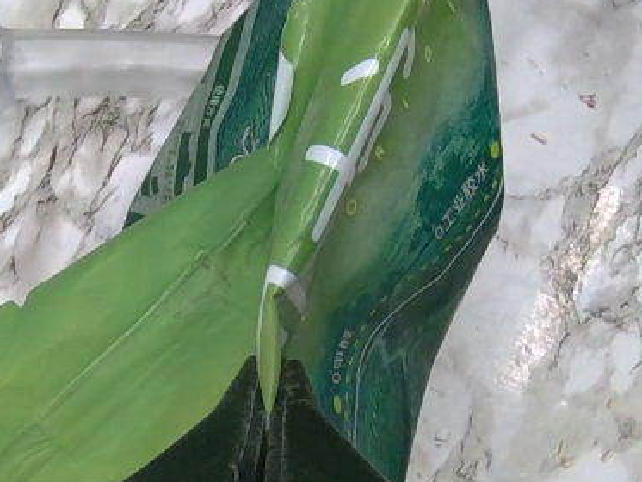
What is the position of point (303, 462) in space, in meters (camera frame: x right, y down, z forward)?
(-0.002, 0.029, 0.087)

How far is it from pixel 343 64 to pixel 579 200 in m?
0.218

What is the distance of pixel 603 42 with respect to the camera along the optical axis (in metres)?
0.330

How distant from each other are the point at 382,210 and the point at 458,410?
16.1cm

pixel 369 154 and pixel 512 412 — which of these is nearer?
pixel 369 154

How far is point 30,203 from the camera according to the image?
305mm

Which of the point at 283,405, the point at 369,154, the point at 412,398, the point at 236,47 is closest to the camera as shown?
the point at 283,405

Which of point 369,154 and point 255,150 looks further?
point 255,150

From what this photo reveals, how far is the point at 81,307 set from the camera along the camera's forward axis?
0.544 feet

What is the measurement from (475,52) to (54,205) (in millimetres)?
212

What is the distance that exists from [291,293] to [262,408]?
23 millimetres

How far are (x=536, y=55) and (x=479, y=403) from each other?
16.5 cm

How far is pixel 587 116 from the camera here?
322 millimetres

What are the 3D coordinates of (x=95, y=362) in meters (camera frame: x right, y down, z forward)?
(-0.054, 0.029, 0.159)

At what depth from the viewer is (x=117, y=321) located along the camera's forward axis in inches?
6.34

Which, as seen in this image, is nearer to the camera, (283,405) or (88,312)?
(283,405)

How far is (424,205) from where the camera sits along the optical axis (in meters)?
0.171

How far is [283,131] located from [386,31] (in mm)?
37

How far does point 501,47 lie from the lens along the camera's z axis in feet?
1.077

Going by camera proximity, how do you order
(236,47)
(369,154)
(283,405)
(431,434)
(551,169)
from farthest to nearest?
(551,169) → (431,434) → (236,47) → (369,154) → (283,405)

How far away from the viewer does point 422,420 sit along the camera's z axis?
29.0 cm

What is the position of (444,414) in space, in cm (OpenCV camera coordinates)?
(5.4, 7.6, 29.1)

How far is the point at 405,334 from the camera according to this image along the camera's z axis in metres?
0.197
